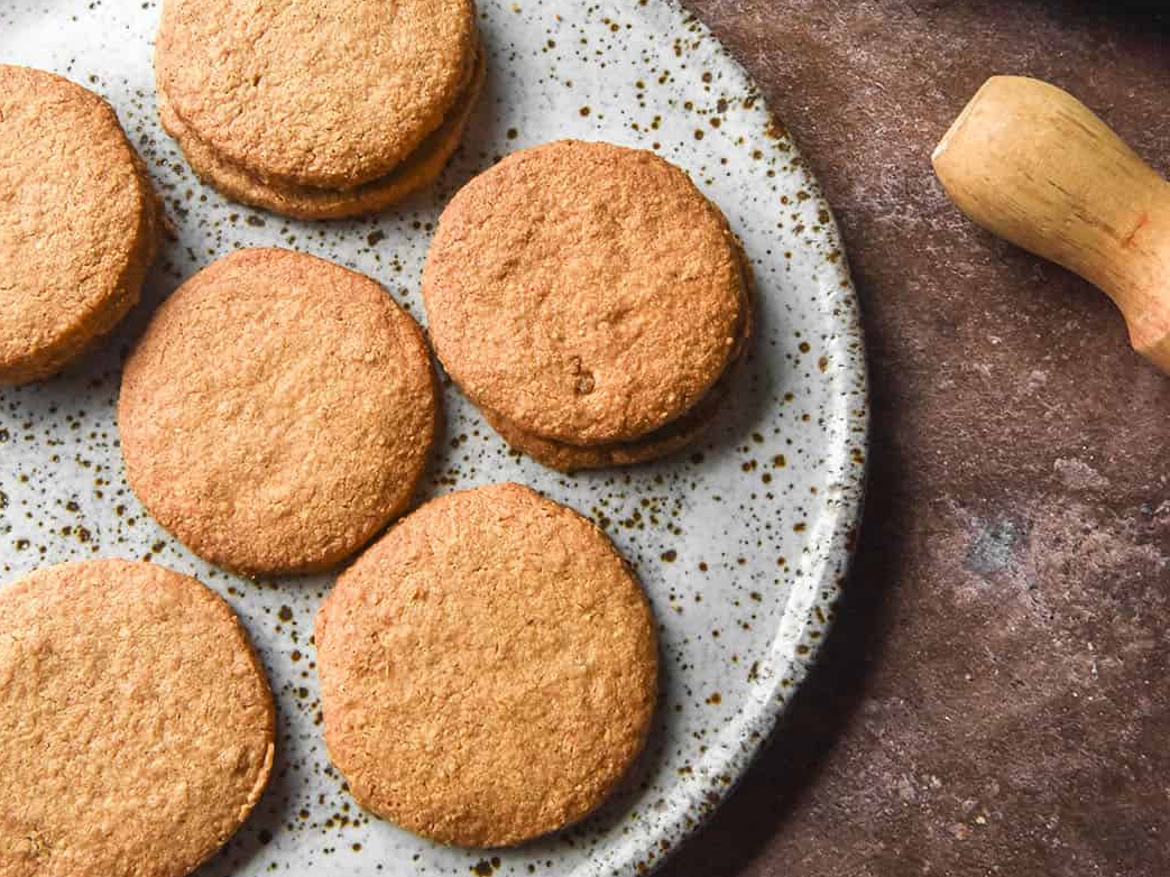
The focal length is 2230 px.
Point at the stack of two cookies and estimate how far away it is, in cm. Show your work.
Location: (587, 303)
Endpoints: (487, 173), (697, 440)
Apparent span = sqrt((697 - 487)**2 + (440 - 173)**2) = 340 px
Physical span ~ 6.3 cm
Depth = focal length * physical span / apparent span = 2230 * 6.3 / 340 = 41.3 cm
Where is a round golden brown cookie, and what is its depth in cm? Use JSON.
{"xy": [97, 730], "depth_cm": 39.8}
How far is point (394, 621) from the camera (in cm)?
40.1
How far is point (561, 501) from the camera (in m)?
0.41
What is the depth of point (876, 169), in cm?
45.0
